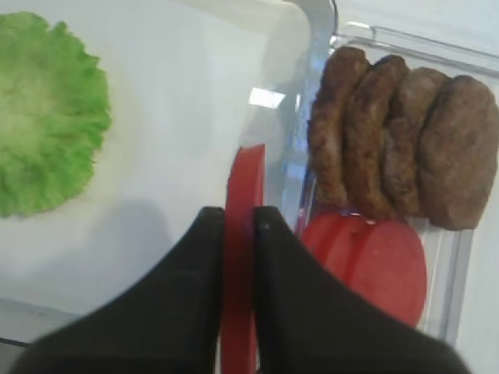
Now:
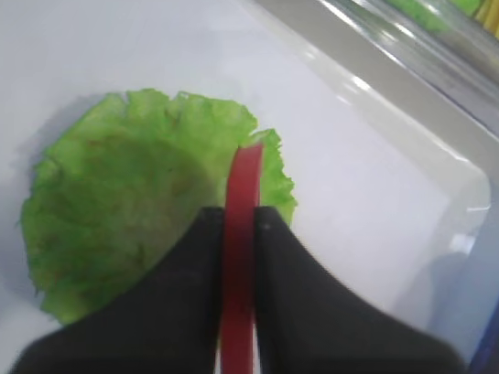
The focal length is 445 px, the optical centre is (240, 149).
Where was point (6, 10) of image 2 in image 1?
out of view
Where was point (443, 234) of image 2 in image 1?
[271, 67]
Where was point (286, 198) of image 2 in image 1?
[95, 72]
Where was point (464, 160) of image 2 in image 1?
[272, 0]
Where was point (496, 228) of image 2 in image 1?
[316, 45]
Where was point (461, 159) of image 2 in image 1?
[270, 0]
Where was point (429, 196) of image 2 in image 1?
[247, 39]
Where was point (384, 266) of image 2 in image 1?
[222, 108]
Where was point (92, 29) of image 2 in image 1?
out of view
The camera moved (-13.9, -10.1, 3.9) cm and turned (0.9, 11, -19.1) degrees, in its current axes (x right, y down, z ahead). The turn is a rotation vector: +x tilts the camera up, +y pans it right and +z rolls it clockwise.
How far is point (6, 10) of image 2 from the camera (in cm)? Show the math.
In image 1: out of view, so can't triangulate
Estimated depth ~ 19.6 cm
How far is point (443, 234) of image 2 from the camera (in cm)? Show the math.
In image 1: (271, 67)
Lens distortion: small
Corrected for the turn = (271, 67) rotated by (-0.9, -11, 19.1) degrees = (211, 75)
Disparity in x = 211 - 443 = -232 px
Pixels from centre = 211 - 240 = -29 px
Depth = (focal length * move right - pixels from centre * move ahead) / disparity = (445 * (-13.9) - (-29) * 3.9) / (-232) = (-6185.5 - (-113.1)) / (-232) = -6072.4 / (-232) = 26.2 cm
